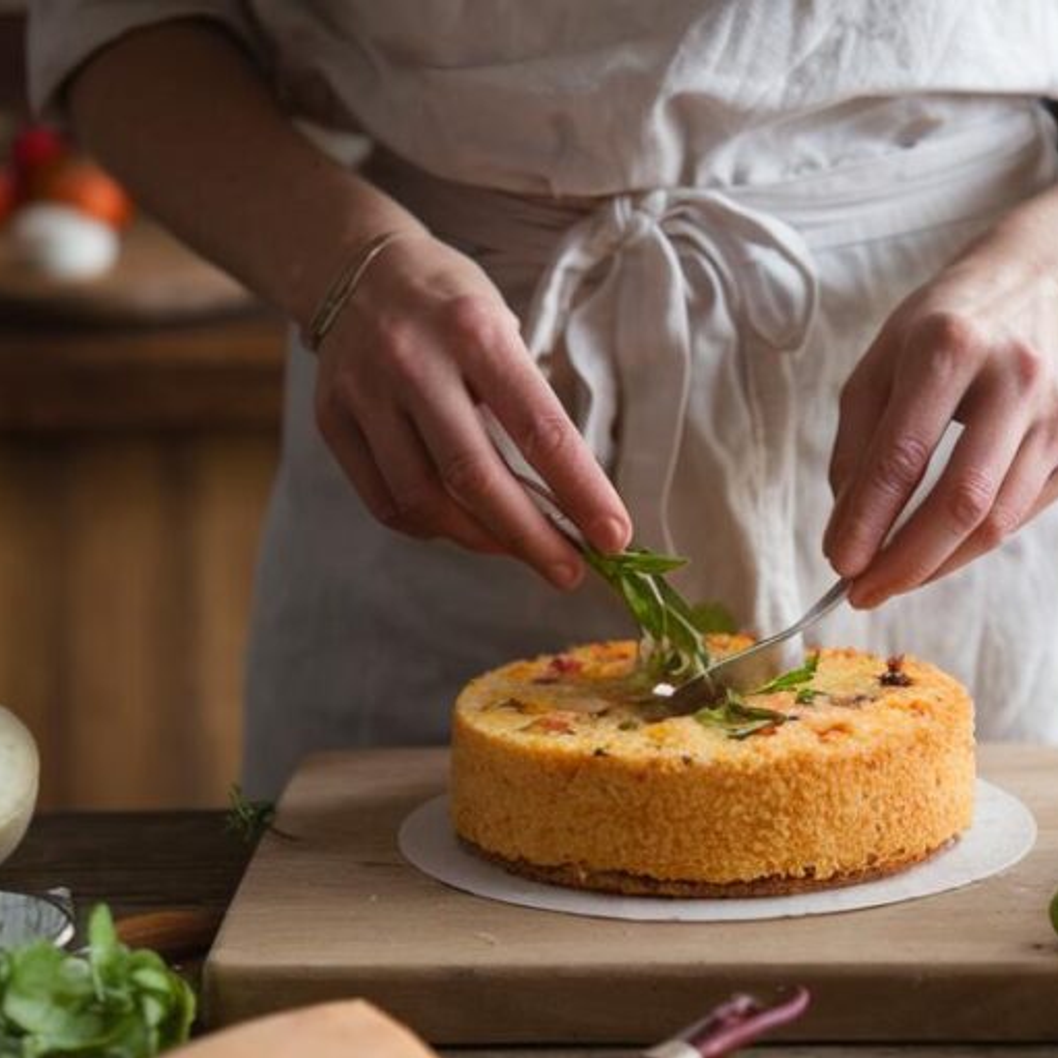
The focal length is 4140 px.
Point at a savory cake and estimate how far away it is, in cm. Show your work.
Location: (711, 775)
Edges: (454, 775), (970, 775)
Size in pixels = 970 - 454 = 516 px
Real size ≈ 20.4 cm
Distance = focal length * real size / size in pixels = 4140 * 20.4 / 516 = 163.7 cm
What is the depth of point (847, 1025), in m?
1.54
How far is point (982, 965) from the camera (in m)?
1.54
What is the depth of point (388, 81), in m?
1.87
